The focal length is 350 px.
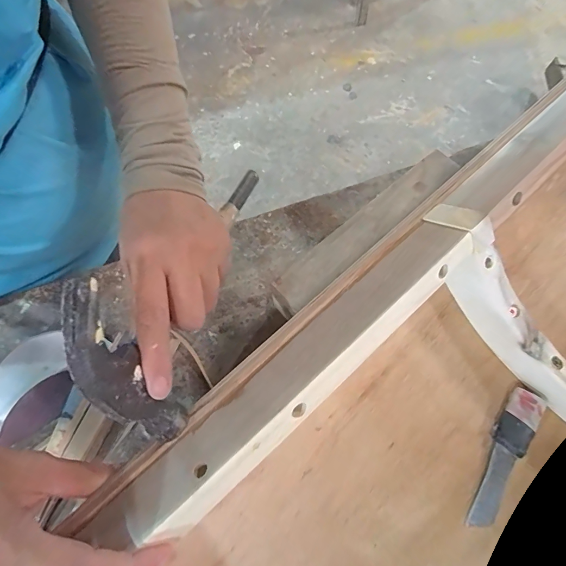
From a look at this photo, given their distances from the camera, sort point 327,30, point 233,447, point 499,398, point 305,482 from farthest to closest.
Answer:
point 327,30 → point 499,398 → point 305,482 → point 233,447

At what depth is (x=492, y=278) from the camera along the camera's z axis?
0.260 meters

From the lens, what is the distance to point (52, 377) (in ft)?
1.055

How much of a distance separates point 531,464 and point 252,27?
2109 mm

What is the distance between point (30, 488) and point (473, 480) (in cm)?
30.7

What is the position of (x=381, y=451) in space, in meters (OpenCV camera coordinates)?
(0.078, 0.134, 0.282)

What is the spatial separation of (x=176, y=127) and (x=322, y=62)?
1.744 m

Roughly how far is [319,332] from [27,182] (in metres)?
0.245

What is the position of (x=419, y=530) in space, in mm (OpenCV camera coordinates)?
(105, 191, 273)

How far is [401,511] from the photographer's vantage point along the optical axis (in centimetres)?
27.6

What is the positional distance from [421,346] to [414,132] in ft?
4.849

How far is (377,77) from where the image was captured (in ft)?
5.351

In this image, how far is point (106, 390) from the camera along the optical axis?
0.179 metres

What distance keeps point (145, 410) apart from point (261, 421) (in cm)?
6.4

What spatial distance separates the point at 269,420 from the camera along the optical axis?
201mm

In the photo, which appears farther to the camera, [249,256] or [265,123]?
[265,123]

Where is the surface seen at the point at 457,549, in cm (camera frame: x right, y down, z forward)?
(13.1, 20.1, 26.6)

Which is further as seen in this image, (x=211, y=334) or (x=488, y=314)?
(x=211, y=334)

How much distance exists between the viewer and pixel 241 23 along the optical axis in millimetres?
1810

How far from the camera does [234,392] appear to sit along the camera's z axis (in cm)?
22.6

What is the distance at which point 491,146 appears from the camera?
0.976 feet

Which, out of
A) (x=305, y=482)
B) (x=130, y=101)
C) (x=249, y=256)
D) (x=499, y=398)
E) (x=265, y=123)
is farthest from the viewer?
(x=265, y=123)

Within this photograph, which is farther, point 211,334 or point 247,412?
point 211,334
